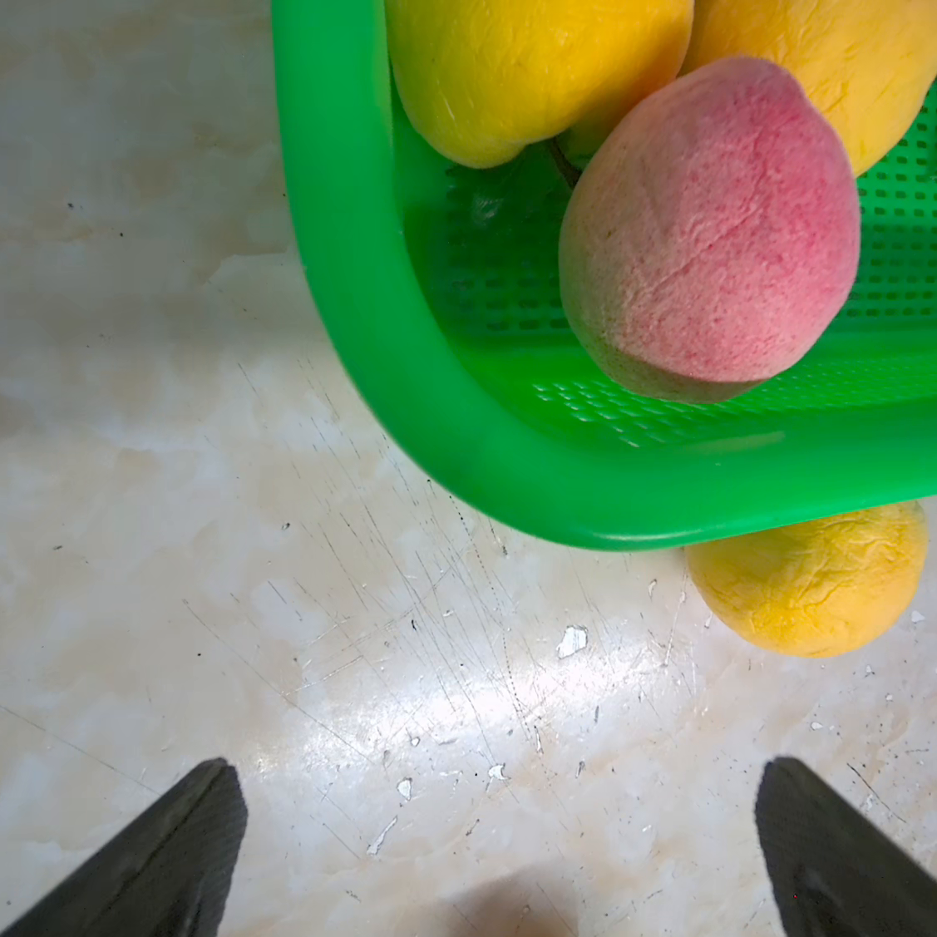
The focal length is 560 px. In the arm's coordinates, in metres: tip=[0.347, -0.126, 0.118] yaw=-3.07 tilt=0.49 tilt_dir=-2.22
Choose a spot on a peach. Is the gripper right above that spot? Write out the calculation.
Peach: pixel (711, 237)
Where the gripper would land: (391, 606)
Error right in the image ≈ 0.054 m
Error up in the image ≈ 0.095 m
Image right, in the arm's axes = (cos(yaw), sin(yaw)) = (cos(-3.07), sin(-3.07)) = (-0.997, -0.072)
Image up, in the arm's axes = (-sin(yaw), cos(yaw)) = (0.072, -0.997)
Move = error right × image right + error up × image up = 0.054 × (-0.997, -0.072) + 0.095 × (0.072, -0.997) = (-0.047, -0.099) m
Target = tip + move = (0.347, -0.126) + (-0.047, -0.099) = (0.300, -0.225) m
Distance to move = √((-0.047)² + (-0.099)²) = 0.110 m
Lined up (within 0.02 m)? 0.110 ≥ 0.02, so no
